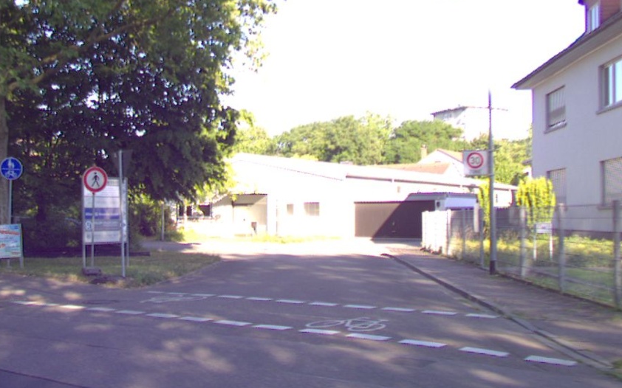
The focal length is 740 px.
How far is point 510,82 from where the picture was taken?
34140mm

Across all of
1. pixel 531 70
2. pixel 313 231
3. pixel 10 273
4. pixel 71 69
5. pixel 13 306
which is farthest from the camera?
pixel 313 231

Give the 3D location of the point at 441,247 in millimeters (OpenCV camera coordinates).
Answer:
(4446, 1829, 26788)

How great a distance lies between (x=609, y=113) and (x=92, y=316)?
1993 cm

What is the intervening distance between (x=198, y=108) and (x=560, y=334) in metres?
20.1

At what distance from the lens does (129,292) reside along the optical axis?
14.5 metres

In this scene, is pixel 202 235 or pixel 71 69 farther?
pixel 202 235

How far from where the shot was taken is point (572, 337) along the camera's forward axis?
899 centimetres

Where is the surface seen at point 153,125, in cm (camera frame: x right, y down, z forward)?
(-573, -243, 2627)

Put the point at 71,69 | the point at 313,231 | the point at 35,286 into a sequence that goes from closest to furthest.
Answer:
the point at 35,286, the point at 71,69, the point at 313,231

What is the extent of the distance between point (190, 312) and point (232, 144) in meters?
16.7

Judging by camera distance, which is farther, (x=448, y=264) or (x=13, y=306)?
(x=448, y=264)

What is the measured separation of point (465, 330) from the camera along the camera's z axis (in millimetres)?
9425

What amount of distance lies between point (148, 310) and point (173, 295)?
252 cm

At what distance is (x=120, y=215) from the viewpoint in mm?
16412

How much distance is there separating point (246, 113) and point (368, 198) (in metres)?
15.8

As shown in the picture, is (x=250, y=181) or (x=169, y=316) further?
(x=250, y=181)

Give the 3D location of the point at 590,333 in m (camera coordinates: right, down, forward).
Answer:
(3.21, 1.58, 9.22)

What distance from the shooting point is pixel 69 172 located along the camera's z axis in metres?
25.6

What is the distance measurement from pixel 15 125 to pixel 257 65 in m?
9.00

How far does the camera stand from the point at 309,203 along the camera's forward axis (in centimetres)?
4426

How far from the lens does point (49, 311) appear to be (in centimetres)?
1121

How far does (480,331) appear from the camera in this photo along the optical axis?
9.37 m
